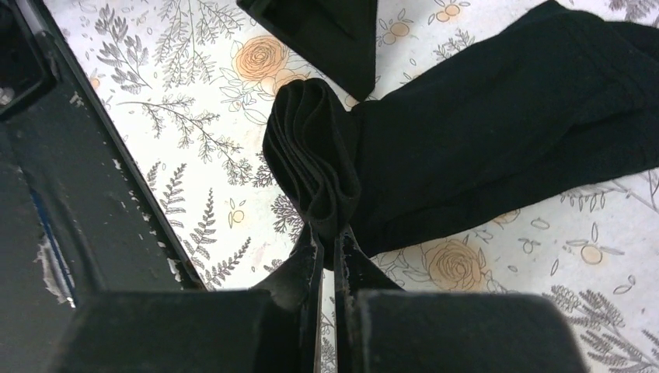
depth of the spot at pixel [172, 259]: 0.201 m
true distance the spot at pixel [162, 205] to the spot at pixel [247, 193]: 0.059 m
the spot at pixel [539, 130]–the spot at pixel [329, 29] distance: 0.121 m
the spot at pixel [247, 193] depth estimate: 0.206 m
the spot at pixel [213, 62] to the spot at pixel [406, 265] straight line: 0.197 m
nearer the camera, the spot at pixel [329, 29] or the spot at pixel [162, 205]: The spot at pixel [329, 29]
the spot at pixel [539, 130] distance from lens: 0.176 m
